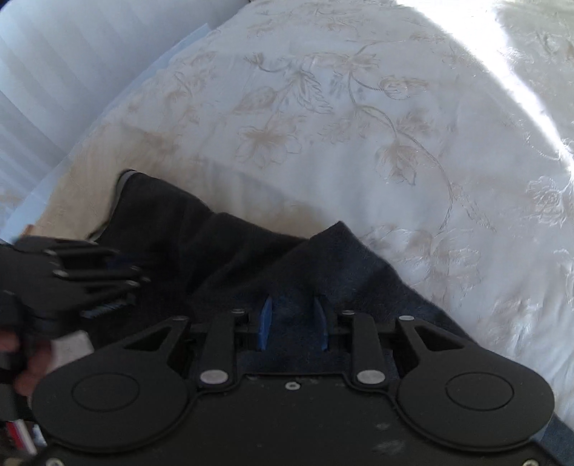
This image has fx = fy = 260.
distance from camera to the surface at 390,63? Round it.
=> 27 cm.
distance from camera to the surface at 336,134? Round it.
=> 23 cm.
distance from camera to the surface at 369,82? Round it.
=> 26 cm.
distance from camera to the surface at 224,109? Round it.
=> 30 cm.
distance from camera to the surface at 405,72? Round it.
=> 25 cm.
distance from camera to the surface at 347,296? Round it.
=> 15 cm.
